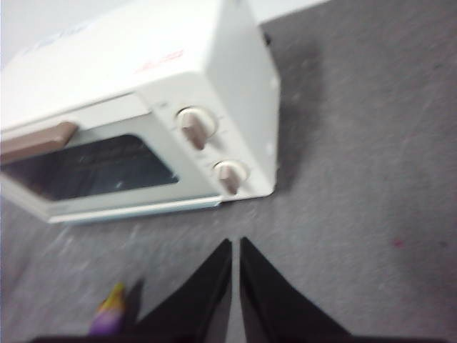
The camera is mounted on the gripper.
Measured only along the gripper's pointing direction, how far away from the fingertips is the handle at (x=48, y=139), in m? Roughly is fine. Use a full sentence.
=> The remaining forward travel before the fingers are even with the handle at (x=48, y=139) is 0.18 m.
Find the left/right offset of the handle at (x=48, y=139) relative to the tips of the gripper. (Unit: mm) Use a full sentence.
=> Lining my fingers up with the handle at (x=48, y=139) takes a sideways move of 169 mm to the left.
